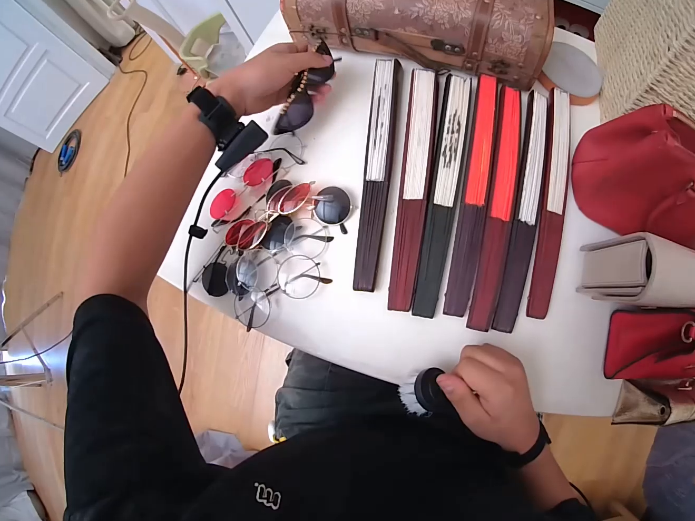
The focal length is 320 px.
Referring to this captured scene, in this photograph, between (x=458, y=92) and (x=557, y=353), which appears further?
(x=458, y=92)

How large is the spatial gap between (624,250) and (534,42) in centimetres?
26.2

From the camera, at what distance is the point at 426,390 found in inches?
12.00

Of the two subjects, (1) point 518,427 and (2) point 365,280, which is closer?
(1) point 518,427

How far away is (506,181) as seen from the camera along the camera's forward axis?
34.9cm

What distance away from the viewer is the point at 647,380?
27.6cm

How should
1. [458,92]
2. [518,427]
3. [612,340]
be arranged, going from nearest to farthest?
1. [518,427]
2. [612,340]
3. [458,92]

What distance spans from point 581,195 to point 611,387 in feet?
0.86

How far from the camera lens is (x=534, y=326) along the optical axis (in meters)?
0.33

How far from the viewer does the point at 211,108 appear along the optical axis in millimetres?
302

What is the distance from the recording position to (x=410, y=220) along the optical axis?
14.69 inches

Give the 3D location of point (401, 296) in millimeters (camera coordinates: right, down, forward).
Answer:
(62, 42, 367)

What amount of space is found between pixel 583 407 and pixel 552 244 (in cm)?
21.9

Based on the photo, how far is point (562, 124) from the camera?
0.34m

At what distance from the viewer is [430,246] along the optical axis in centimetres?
36.6

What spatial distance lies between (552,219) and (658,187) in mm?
145

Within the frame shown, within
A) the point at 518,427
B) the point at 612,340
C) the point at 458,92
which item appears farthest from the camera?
the point at 458,92

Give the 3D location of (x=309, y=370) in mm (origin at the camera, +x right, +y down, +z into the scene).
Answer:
(-64, 180, 510)

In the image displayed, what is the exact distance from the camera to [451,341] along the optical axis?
13.83 inches

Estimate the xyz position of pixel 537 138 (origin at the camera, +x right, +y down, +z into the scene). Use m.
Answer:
(0.240, -0.157, 0.340)

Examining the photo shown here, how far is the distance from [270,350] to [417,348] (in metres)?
0.86

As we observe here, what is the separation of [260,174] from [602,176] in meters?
0.44
